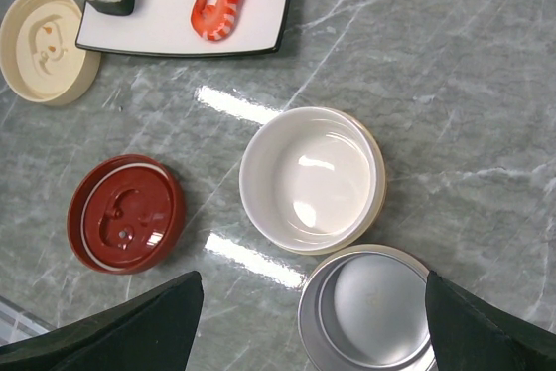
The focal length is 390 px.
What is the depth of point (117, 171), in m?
0.39
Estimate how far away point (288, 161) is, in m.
0.34
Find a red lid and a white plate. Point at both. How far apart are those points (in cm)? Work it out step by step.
Red lid: at (126, 211), depth ≈ 38.4 cm
White plate: at (157, 29), depth ≈ 37.1 cm
Gap in the image plane ≈ 17.7 cm
Depth gap = 38.4 - 37.1 = 1.3 cm
Total distance = sqrt(gap in the image plane^2 + depth gap^2) = sqrt(17.7^2 + 1.3^2) = 17.7 cm
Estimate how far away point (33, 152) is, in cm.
43.4
